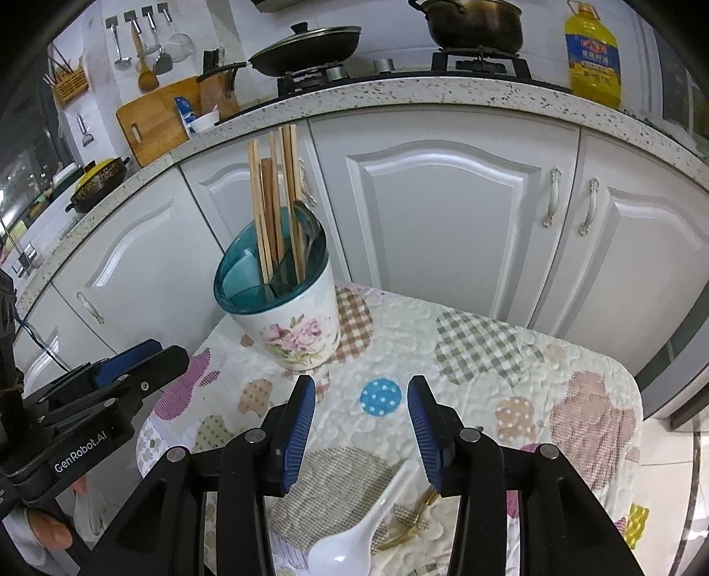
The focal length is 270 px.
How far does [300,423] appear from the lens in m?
0.09

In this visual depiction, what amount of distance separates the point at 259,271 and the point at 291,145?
0.470 ft

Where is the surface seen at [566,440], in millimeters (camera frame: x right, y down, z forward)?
(202, 122, 185)

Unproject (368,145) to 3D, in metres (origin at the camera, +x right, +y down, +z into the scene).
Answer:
(0.019, -0.278, 0.389)

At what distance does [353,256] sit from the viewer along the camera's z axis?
609mm

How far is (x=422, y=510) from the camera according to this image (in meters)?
0.18

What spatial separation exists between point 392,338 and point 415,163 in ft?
0.94

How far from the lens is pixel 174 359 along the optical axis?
136 millimetres

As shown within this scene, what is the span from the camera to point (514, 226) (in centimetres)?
39.2

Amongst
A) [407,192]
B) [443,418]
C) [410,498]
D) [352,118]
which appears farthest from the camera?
[407,192]

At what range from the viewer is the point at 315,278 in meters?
0.23

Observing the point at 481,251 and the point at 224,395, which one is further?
the point at 481,251

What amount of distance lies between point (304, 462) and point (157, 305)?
65.1cm

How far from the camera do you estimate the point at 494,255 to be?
0.46 metres

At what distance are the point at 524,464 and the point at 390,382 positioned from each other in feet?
0.70

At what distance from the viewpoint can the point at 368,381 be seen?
0.28 m

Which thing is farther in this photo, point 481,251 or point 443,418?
point 481,251
